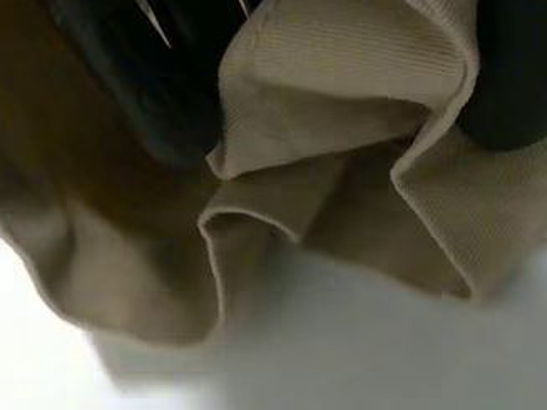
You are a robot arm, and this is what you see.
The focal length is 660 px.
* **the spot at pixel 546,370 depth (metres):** 0.18
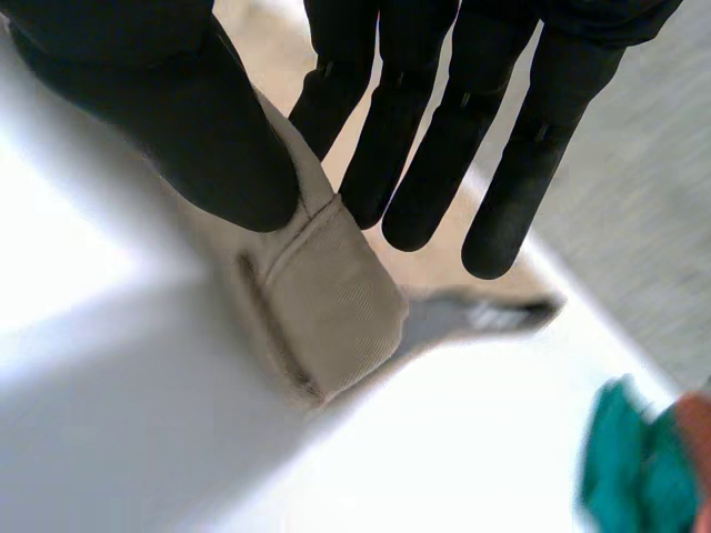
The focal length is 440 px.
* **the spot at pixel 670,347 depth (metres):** 0.53
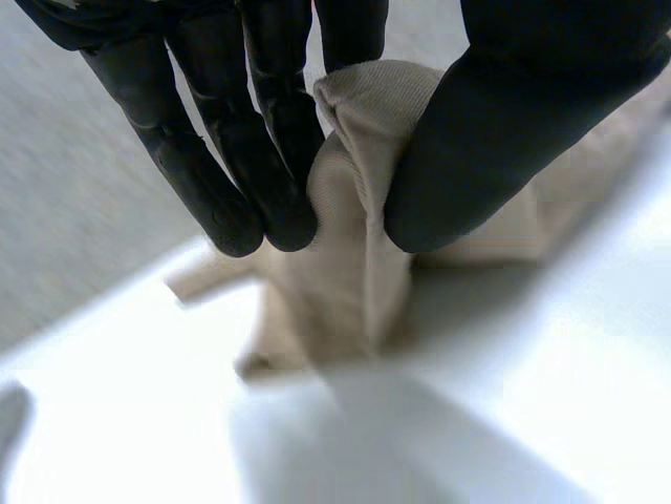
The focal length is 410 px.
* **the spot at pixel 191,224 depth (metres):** 0.67
